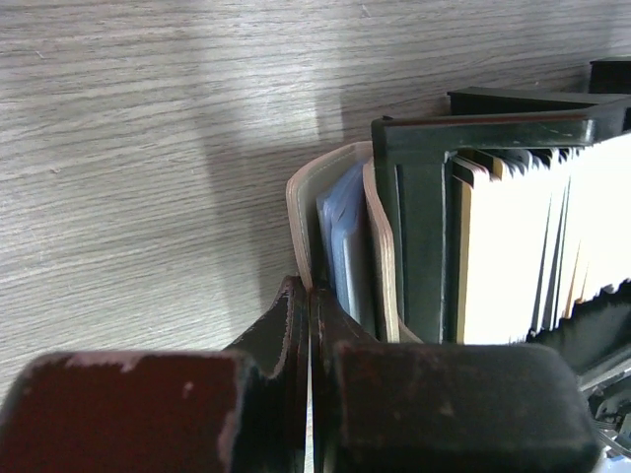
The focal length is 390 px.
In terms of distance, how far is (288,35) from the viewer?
144mm

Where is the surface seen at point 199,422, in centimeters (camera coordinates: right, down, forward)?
(-0.9, 1.4, 3.0)

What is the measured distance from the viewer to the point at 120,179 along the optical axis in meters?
0.141

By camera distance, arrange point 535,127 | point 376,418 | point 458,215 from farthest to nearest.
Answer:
point 458,215 → point 535,127 → point 376,418

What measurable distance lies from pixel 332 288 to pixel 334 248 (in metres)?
0.014

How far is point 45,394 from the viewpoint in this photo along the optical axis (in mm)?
32

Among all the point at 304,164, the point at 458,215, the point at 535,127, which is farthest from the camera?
the point at 304,164

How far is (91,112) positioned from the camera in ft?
0.426

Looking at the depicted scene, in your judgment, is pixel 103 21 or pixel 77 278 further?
pixel 77 278

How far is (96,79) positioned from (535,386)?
0.482 ft

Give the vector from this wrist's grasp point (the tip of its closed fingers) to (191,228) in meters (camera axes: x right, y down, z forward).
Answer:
(-0.048, -0.023, 0.009)

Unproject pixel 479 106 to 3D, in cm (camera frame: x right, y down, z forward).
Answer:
(6.9, -5.6, 16.2)

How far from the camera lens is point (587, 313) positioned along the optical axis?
186 millimetres

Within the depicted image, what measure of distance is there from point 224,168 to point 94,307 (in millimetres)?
77

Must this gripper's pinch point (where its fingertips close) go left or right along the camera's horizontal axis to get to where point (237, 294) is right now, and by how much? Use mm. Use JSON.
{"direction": "left", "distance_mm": 33}

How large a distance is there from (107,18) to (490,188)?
138 millimetres

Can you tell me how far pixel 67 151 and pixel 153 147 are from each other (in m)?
0.028

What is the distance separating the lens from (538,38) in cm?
18.7

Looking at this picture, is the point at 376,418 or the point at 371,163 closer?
the point at 376,418

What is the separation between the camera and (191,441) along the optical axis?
0.029 m

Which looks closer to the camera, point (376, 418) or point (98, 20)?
point (376, 418)

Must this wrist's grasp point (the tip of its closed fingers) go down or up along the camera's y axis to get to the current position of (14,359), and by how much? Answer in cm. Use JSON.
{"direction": "down", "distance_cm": 2.9}

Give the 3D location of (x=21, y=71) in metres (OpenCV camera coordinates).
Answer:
(-0.092, -0.052, 0.119)

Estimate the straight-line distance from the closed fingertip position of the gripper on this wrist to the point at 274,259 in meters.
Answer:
0.034

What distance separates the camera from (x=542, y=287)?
0.166 m

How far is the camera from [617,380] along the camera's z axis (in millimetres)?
352

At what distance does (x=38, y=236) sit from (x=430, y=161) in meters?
0.141
